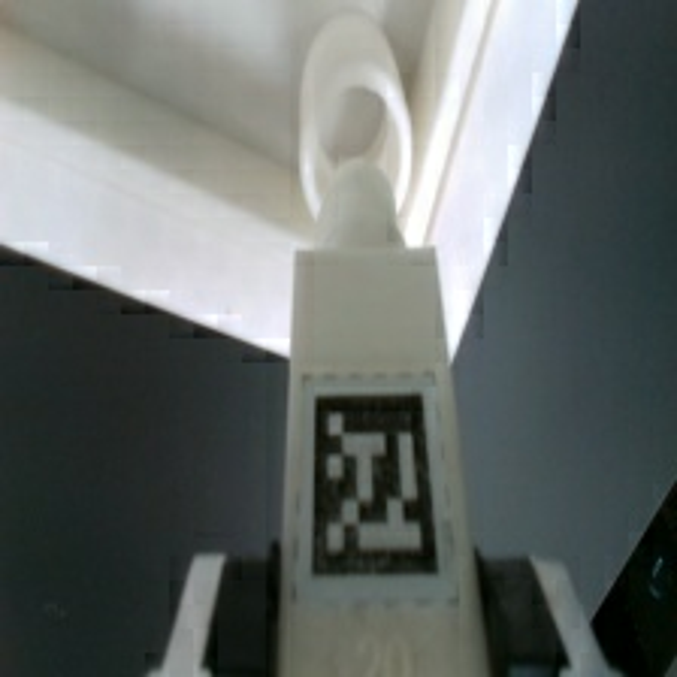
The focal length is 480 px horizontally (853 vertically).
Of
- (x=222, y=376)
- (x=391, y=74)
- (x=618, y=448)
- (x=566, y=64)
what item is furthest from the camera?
(x=618, y=448)

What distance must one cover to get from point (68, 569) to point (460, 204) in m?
0.20

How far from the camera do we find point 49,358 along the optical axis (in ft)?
0.61

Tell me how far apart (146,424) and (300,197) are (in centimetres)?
9.4

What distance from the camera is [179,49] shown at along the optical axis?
147 mm

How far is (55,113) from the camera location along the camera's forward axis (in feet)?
0.43

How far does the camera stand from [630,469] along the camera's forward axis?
232 mm

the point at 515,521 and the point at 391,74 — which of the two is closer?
the point at 391,74

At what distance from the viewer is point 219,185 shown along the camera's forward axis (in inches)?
5.57

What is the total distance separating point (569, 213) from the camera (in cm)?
18.1

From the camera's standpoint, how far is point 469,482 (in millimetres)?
227

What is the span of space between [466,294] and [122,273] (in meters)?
0.11

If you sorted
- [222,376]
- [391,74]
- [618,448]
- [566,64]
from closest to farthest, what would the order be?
[391,74], [566,64], [222,376], [618,448]

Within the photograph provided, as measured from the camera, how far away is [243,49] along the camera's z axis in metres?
0.15

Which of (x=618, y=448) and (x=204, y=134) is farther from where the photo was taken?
(x=618, y=448)

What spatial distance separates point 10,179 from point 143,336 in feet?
0.20

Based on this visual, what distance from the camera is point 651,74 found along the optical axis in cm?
16.5

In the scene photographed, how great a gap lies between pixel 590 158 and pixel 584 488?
0.335ft

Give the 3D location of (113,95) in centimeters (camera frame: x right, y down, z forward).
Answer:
(-6.9, -4.0, 14.5)

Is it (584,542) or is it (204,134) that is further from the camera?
(584,542)

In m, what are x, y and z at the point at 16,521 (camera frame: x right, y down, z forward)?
(-0.147, 0.048, 0.215)

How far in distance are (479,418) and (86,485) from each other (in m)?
0.17

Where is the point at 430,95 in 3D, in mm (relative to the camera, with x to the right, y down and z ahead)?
(26, -40, 141)
